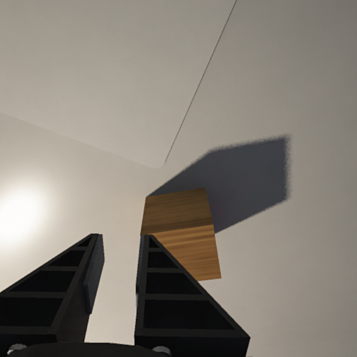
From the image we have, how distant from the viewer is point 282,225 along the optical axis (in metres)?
0.29

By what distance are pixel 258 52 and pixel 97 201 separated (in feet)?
0.61

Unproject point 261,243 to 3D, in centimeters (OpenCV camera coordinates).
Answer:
(8.4, 6.6, 29.7)

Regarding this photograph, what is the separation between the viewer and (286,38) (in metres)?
0.21

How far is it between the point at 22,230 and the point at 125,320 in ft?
0.56

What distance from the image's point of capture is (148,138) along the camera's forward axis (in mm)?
240

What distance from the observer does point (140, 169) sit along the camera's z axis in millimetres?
255

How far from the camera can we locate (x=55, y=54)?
207 millimetres

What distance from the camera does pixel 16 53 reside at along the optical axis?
0.21 m

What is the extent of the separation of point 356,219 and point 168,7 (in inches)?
9.95

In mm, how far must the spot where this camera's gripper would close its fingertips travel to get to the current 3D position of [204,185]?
147

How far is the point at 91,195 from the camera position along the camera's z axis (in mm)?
266

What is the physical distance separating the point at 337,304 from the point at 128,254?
247 millimetres

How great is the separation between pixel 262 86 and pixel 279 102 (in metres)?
0.02

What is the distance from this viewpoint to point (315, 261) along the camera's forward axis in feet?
1.01

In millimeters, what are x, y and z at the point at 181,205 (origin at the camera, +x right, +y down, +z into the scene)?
(2, 23, 245)

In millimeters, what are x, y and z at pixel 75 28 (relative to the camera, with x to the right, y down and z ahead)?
(-74, -108, 200)

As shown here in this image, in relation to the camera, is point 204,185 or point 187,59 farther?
point 204,185

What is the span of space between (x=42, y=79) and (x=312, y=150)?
0.23 meters

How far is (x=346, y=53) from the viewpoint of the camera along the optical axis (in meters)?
0.22

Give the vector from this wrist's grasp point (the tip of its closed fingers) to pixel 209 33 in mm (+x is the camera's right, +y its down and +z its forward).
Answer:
(47, -134, 78)
